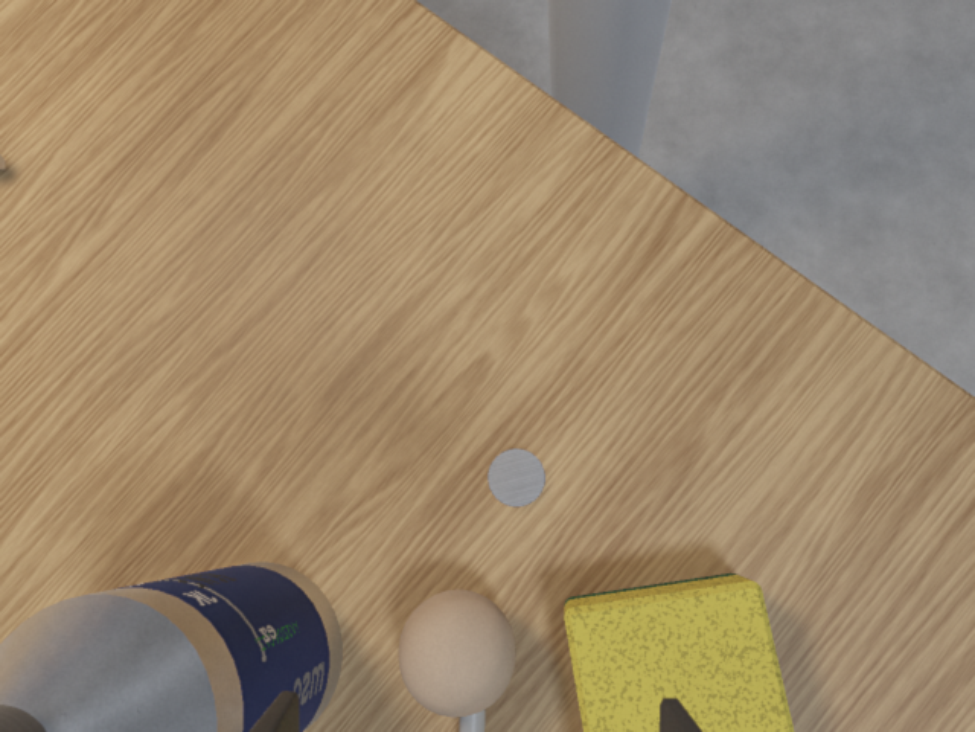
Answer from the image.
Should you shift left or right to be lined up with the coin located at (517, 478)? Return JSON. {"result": "right"}
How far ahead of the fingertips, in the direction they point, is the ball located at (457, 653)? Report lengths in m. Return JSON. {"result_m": 0.097}
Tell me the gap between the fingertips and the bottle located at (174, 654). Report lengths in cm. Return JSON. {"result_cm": 8.8}
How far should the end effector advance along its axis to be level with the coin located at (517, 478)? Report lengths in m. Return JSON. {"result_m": 0.143}
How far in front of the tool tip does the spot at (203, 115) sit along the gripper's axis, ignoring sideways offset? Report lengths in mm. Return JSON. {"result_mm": 195}
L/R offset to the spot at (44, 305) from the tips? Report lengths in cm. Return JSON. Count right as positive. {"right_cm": -18.9}
